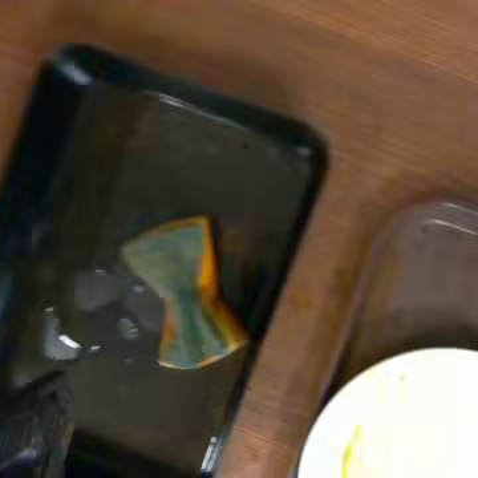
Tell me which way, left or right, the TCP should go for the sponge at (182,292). Left.
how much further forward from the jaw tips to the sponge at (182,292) About 16.1 cm.
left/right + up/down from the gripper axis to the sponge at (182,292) 6.7 cm left, then 7.9 cm down.
